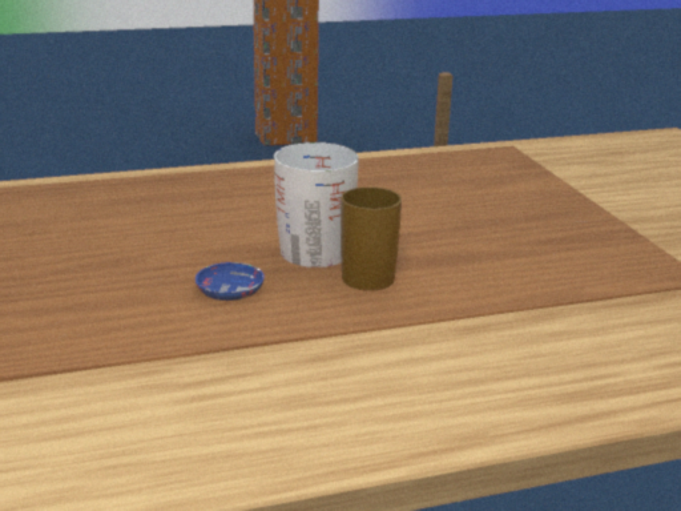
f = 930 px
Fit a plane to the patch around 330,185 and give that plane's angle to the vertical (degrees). 1°
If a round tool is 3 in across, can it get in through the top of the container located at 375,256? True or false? false
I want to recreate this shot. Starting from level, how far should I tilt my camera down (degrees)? 25°
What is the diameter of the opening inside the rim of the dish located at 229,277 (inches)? 2 in
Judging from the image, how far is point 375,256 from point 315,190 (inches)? 3 in
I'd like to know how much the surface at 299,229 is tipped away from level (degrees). 86°
